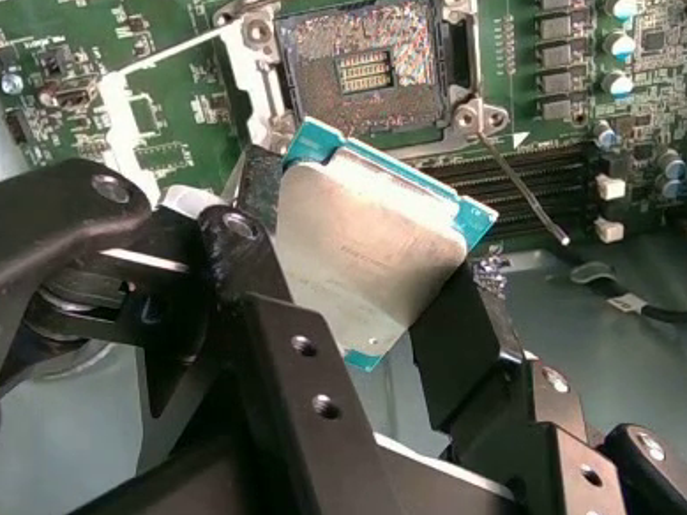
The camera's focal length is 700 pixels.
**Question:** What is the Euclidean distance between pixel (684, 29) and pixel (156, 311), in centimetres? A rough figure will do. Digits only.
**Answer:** 23

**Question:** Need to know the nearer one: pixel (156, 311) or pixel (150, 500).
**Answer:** pixel (150, 500)

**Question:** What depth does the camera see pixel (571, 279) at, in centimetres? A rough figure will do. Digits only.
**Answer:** 29

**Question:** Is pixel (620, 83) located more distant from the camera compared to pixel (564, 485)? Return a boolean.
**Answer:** true

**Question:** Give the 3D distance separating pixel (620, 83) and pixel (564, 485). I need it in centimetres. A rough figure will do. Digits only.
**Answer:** 21

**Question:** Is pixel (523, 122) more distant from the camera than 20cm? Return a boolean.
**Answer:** true

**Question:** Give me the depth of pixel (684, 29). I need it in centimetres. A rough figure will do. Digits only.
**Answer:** 26

